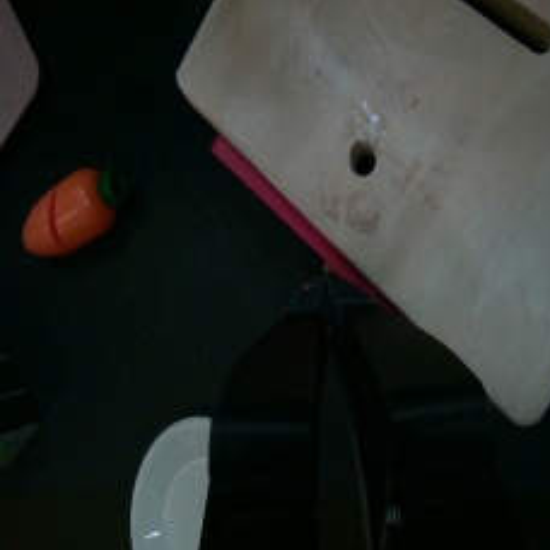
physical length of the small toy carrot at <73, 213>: 0.077 m.
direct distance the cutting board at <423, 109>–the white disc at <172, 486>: 0.230 m.
